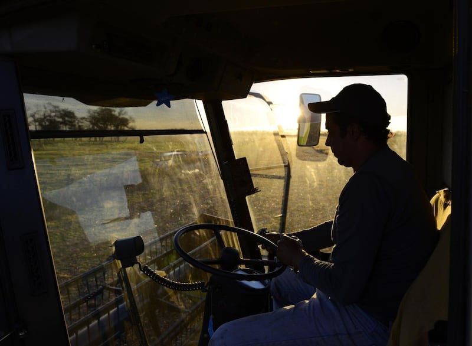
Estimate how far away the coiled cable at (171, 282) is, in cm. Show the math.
Endpoints: (139, 269), (206, 288)
Actual span ~ 33.1 cm
Span in pixels = sqrt((206 - 139)**2 + (288 - 269)**2) = 70 px
Focal length ~ 430 px
Depth = focal length * actual span / span in pixels = 430 * 33.1 / 70 = 203.3 cm
